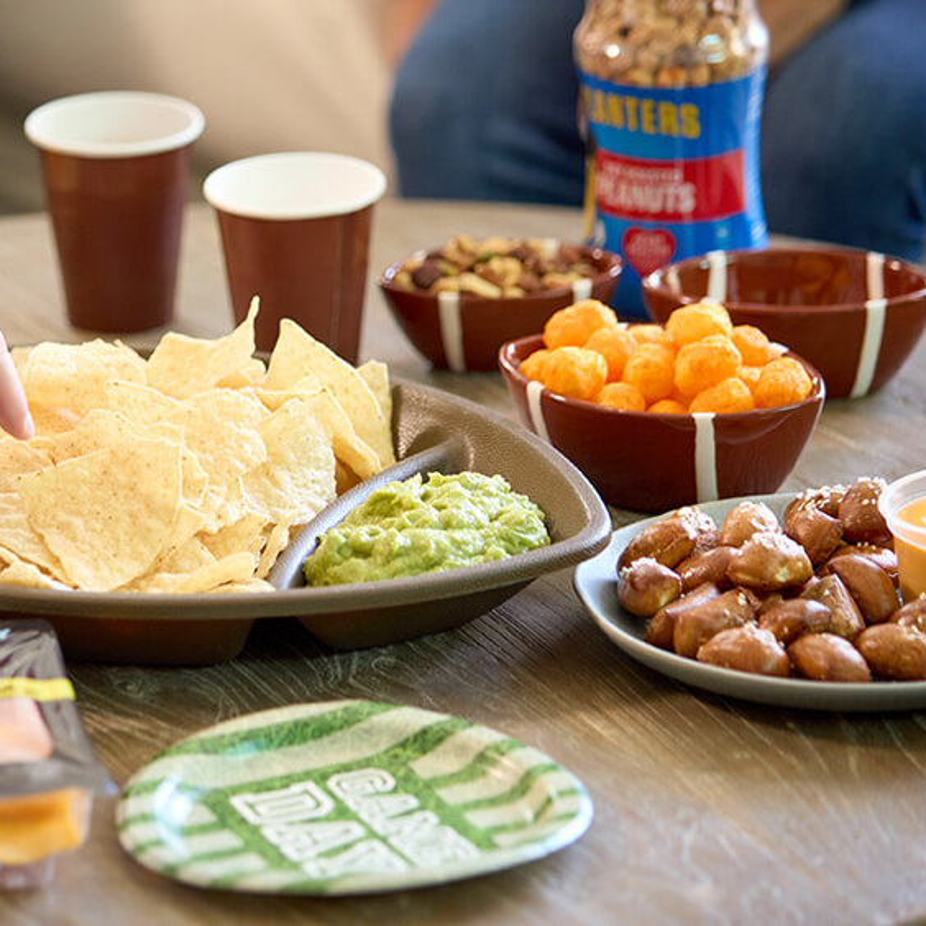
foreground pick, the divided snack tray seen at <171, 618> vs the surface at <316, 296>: the divided snack tray seen at <171, 618>
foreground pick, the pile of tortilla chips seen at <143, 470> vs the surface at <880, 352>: the pile of tortilla chips seen at <143, 470>
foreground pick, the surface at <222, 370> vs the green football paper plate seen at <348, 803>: the green football paper plate seen at <348, 803>
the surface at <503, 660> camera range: 115.1cm
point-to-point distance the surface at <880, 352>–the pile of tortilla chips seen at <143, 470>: 46.2cm
